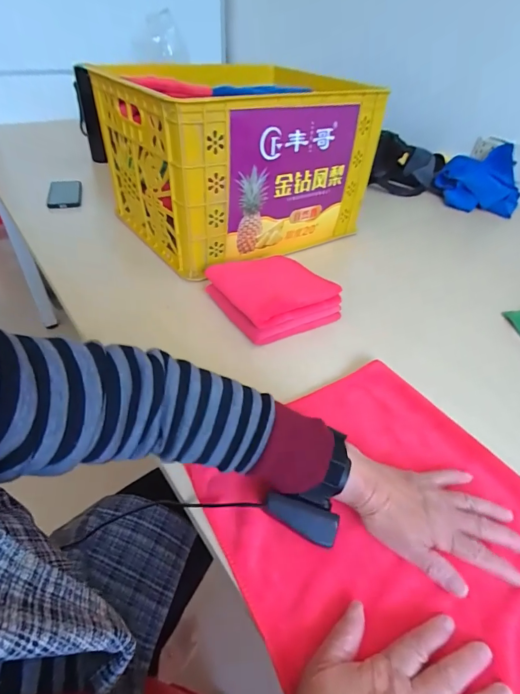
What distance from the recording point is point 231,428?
0.32m

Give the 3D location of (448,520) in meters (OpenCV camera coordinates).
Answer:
(0.177, 0.162, 0.357)

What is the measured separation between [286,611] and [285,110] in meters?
0.70

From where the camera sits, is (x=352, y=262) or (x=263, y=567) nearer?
(x=263, y=567)

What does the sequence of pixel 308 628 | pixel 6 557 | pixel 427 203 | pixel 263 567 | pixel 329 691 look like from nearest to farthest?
pixel 6 557 → pixel 329 691 → pixel 308 628 → pixel 263 567 → pixel 427 203

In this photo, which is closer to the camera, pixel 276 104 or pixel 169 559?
pixel 169 559

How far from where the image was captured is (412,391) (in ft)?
1.67

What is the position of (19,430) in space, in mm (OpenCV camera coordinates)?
(-144, 50, 228)

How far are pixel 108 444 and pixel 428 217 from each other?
1.25 metres

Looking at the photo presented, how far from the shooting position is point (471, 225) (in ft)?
3.90

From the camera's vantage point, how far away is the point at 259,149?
629 millimetres

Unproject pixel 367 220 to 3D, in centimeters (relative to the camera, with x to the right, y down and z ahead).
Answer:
(36.4, -42.8, 129.2)

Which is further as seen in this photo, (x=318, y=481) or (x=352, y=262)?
(x=352, y=262)

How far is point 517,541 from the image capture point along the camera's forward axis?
1.186 feet

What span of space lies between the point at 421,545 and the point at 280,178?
24.21 inches

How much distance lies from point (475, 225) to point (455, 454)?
1.01 meters

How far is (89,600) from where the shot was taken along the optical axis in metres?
0.22

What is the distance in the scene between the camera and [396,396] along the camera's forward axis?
50.2cm

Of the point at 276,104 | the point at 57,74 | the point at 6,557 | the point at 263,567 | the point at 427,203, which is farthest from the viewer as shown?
the point at 57,74

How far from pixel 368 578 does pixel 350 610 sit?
1.46 inches

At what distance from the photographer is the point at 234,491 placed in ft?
1.25

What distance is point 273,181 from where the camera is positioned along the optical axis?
27.31 inches

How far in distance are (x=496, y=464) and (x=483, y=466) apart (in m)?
0.02
